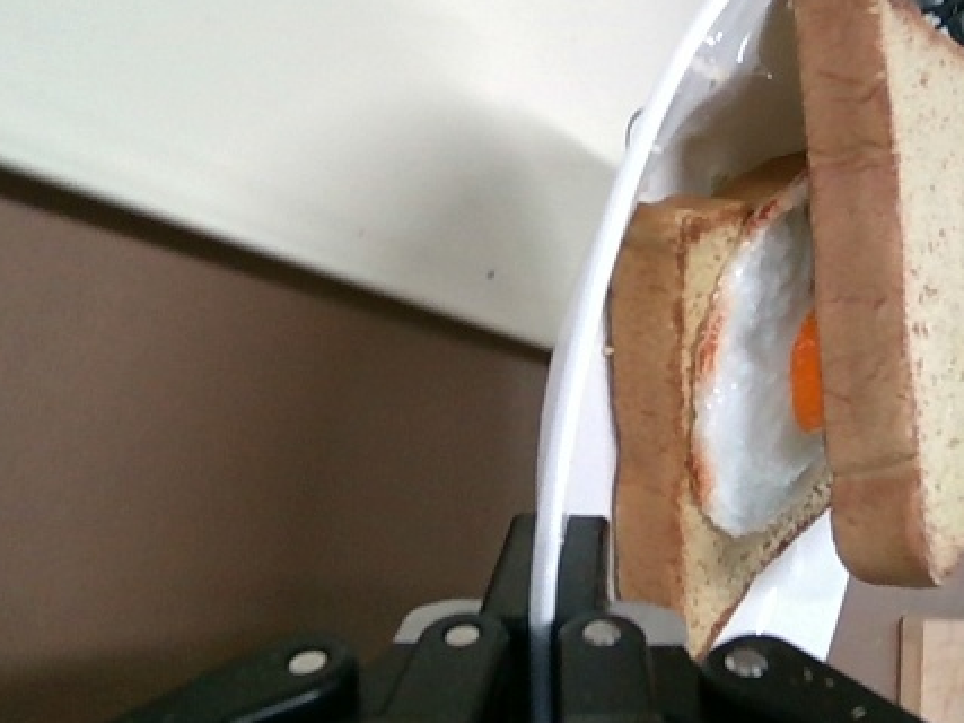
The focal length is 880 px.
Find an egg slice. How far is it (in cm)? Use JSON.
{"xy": [755, 464], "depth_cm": 18.6}
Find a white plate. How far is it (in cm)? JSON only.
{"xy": [725, 111], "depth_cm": 20.0}
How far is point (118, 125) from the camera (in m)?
0.173
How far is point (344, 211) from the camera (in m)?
0.220
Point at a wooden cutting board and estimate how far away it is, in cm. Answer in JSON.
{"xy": [942, 694], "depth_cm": 66.3}
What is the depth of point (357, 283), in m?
0.223
